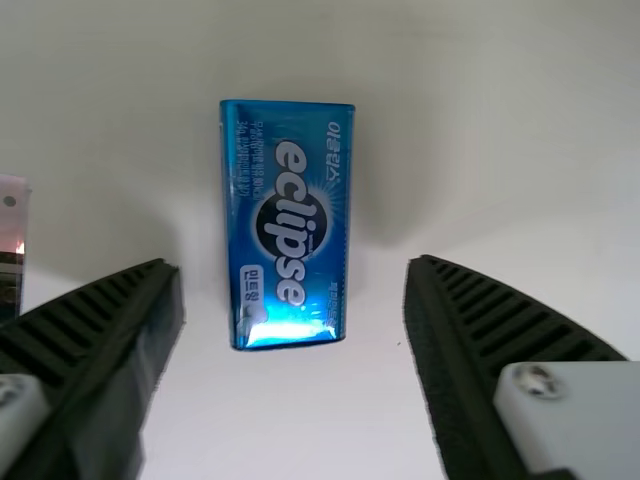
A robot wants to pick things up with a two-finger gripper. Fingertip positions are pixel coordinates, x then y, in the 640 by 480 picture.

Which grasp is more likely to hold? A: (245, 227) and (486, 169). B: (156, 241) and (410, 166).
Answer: B

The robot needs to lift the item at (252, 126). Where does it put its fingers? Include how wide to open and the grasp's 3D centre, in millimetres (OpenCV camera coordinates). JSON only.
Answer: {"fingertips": [[187, 226], [377, 224]], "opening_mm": 60, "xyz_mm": [-11, -3, 123]}

